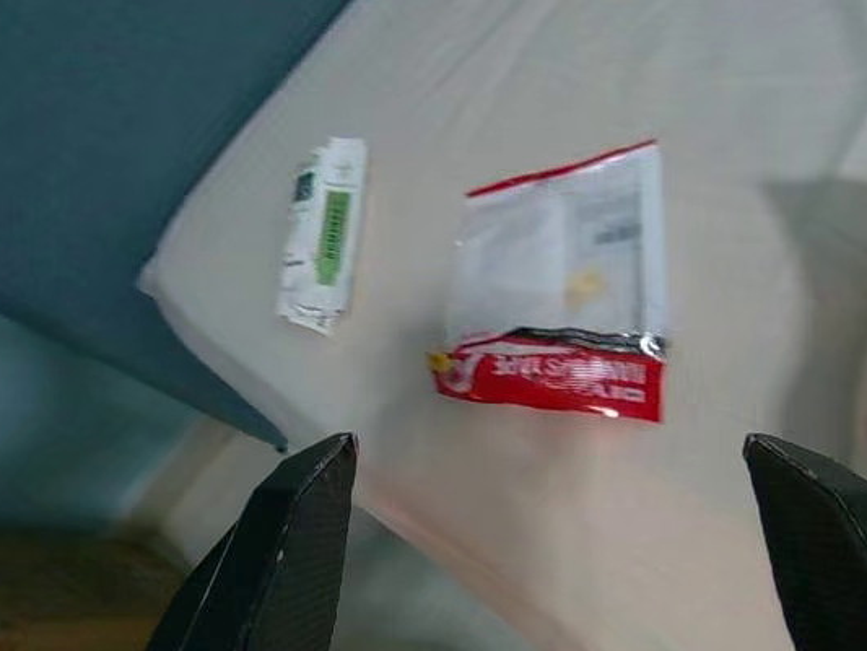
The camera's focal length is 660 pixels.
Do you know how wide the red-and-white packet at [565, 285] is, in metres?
0.130
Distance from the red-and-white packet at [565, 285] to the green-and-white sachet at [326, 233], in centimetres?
17.1
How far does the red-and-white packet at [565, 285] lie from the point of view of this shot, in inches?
15.3
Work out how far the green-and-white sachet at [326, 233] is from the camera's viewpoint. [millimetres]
445
